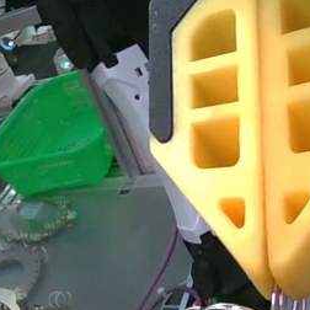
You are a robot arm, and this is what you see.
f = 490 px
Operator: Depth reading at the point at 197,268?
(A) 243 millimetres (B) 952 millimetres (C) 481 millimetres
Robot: (C) 481 millimetres
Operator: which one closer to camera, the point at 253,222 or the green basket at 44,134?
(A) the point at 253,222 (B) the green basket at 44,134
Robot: (A) the point at 253,222
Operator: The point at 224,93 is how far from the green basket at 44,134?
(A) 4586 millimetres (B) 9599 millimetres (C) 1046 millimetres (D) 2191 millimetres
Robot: (C) 1046 millimetres
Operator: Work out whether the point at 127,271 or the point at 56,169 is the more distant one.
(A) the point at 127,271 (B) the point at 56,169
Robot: (B) the point at 56,169
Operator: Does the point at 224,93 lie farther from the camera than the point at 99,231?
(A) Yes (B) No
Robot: (B) No
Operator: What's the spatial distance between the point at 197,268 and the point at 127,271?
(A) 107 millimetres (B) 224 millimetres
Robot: (B) 224 millimetres
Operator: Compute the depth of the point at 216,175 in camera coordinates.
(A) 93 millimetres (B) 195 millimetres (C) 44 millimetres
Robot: (A) 93 millimetres
